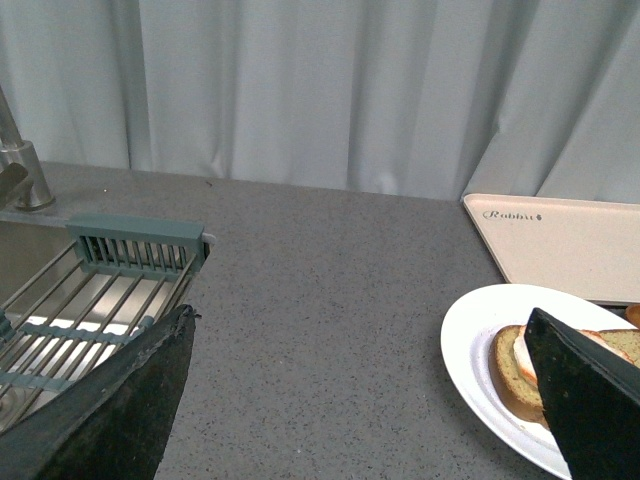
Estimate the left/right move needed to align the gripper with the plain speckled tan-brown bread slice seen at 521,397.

Relative to the jaws, the side-to-side position of the plain speckled tan-brown bread slice seen at 521,397 is 17 centimeters right.

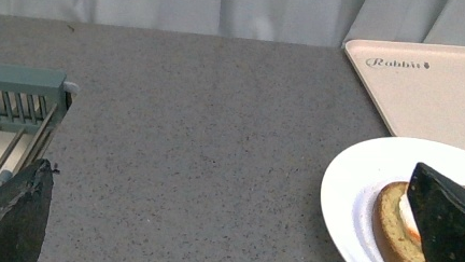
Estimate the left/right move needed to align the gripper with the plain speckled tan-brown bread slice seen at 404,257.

Relative to the jaws, the side-to-side position of the plain speckled tan-brown bread slice seen at 404,257 is 17 centimeters right.

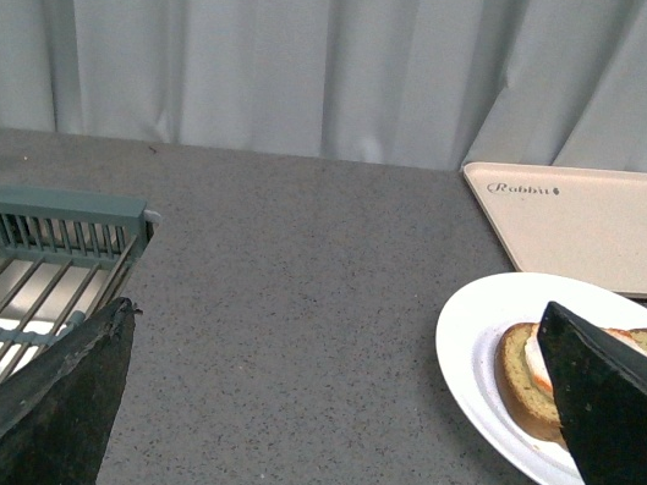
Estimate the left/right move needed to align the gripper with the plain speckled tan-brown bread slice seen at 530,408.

Relative to the jaws, the side-to-side position of the plain speckled tan-brown bread slice seen at 530,408 is 17 centimeters right.

